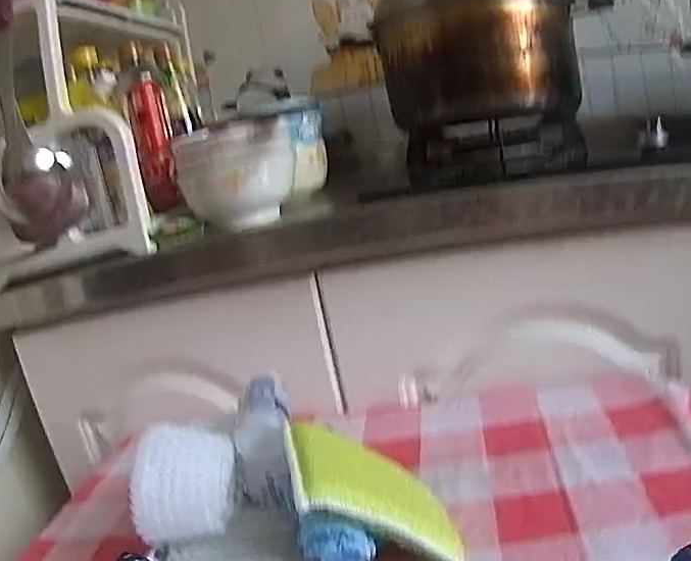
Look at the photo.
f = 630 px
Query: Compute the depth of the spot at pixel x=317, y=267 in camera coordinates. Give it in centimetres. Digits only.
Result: 60.1
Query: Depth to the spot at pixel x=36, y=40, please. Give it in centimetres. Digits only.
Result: 60.6
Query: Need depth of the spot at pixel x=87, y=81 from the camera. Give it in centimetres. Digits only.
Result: 61.1
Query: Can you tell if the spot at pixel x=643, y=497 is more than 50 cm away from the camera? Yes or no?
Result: no
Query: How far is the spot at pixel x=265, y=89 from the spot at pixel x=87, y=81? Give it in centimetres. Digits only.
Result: 50.9
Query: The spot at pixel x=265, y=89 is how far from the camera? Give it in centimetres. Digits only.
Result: 108.7
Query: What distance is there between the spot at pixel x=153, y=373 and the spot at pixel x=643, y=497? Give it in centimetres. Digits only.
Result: 51.0
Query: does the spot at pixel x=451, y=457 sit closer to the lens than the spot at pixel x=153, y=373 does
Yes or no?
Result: yes
